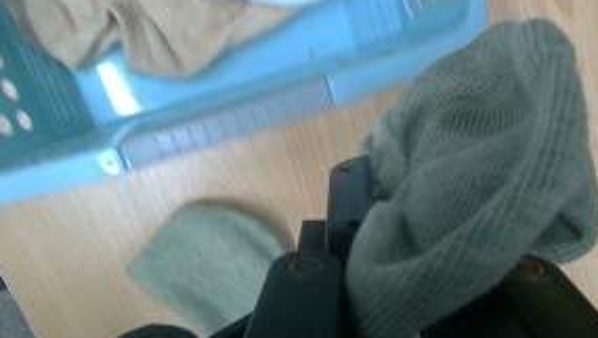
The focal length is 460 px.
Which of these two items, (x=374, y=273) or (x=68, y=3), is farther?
(x=68, y=3)

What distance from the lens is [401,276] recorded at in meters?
0.07

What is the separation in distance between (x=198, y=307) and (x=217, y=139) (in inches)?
5.03

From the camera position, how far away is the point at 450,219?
7.5 centimetres

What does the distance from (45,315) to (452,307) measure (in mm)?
268

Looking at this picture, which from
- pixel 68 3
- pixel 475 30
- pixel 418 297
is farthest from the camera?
pixel 68 3

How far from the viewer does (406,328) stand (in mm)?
71

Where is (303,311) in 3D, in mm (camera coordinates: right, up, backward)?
(1, -20, -65)

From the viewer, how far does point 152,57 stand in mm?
233

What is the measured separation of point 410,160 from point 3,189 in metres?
0.15

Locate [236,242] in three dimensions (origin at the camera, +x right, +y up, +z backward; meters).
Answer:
(-0.033, -0.039, -0.248)

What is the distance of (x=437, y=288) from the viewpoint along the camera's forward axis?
6.9 centimetres

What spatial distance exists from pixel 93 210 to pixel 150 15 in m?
0.11

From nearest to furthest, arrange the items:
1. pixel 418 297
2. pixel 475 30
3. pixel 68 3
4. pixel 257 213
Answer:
1. pixel 418 297
2. pixel 475 30
3. pixel 68 3
4. pixel 257 213

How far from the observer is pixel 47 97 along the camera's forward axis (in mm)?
243

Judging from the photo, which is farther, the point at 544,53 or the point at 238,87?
the point at 238,87

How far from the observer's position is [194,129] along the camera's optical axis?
6.67 inches

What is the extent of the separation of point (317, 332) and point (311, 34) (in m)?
0.20

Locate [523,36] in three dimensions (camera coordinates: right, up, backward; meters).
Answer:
(0.040, 0.024, -0.078)

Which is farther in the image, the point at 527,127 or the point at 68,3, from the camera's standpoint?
the point at 68,3

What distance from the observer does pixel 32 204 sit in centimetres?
25.7

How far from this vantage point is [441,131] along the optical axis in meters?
0.09

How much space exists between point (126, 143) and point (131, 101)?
0.08 m
